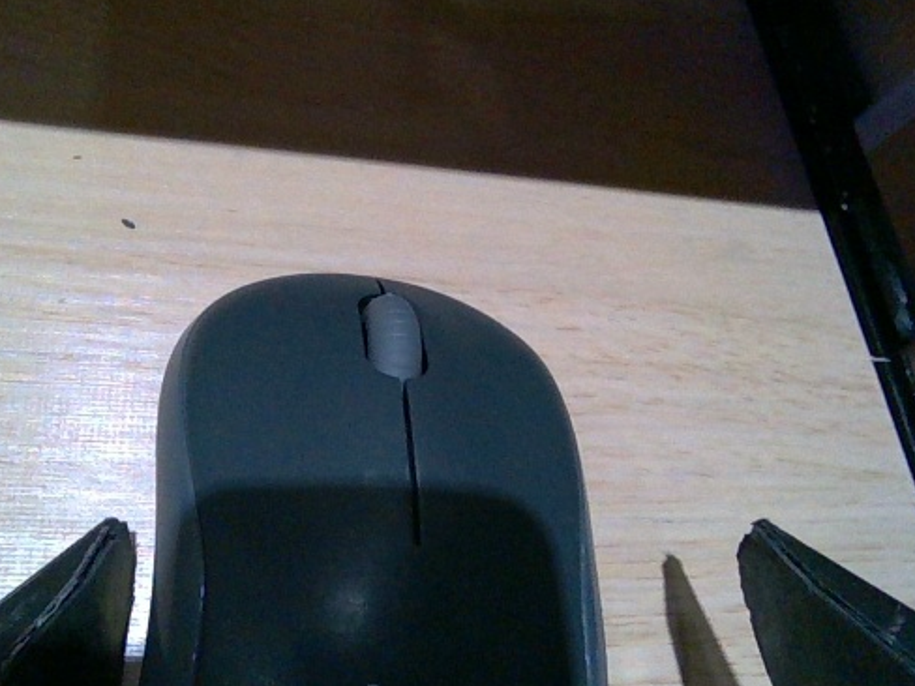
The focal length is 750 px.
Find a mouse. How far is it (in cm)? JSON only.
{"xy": [377, 638], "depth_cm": 8.0}
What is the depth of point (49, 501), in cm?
10.8
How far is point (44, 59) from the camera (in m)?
0.140
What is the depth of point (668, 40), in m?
0.182
